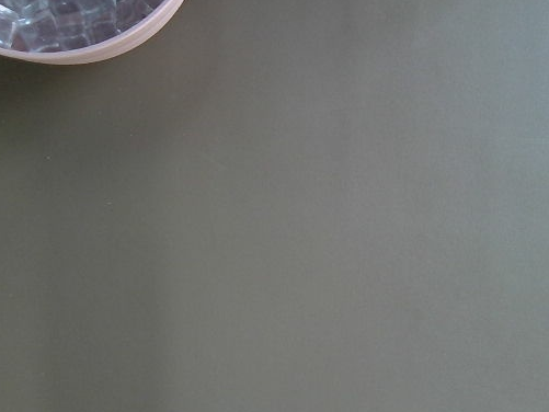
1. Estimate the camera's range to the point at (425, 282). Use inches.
15.9 inches.
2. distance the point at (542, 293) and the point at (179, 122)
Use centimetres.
32.0 centimetres.
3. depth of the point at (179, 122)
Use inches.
15.6 inches.
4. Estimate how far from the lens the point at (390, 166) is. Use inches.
15.9 inches.
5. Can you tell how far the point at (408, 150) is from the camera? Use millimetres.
404 millimetres.
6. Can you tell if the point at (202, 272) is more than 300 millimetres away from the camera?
Yes.
